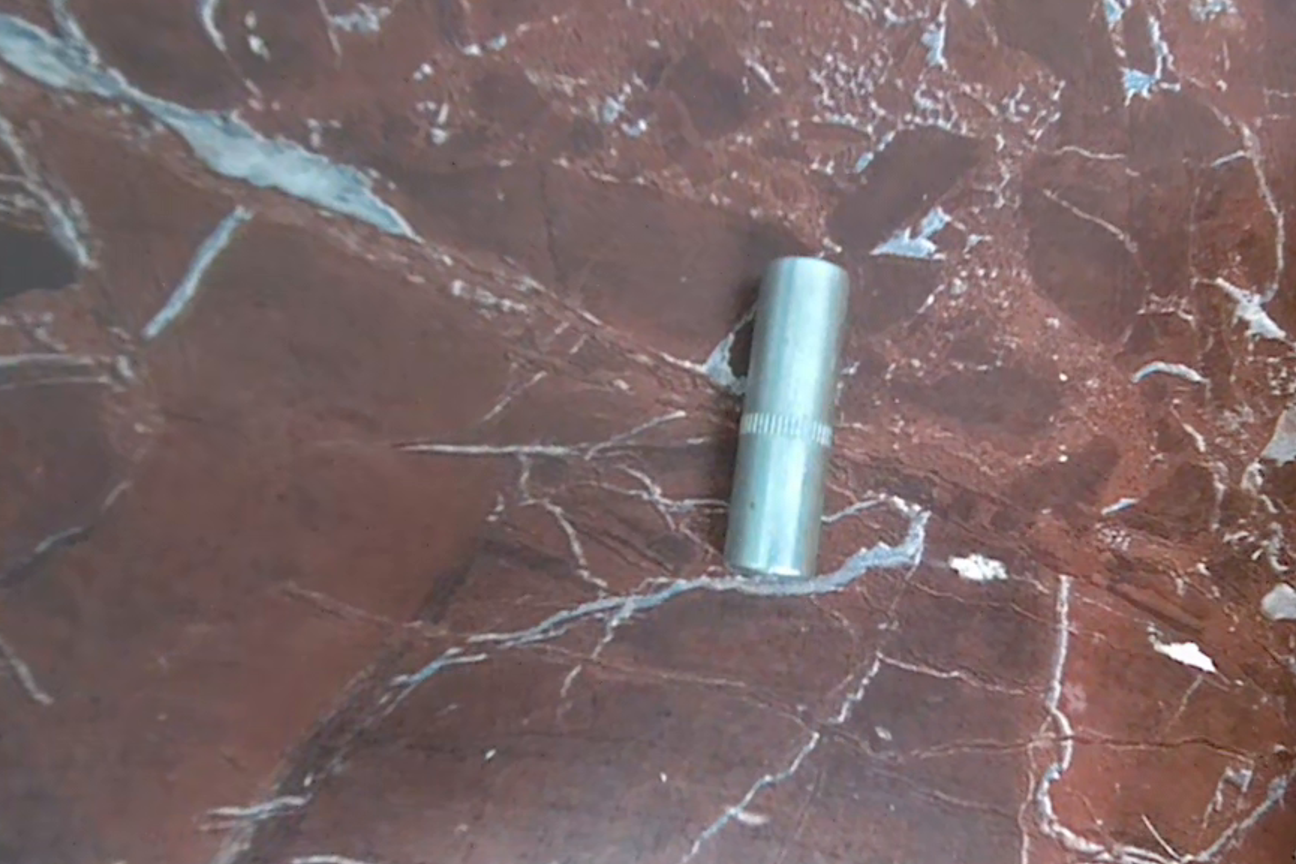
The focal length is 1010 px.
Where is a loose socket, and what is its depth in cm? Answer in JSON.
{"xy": [784, 418], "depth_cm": 15.9}
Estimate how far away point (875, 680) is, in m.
0.17
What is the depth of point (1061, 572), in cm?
18.9
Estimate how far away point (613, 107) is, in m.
0.17
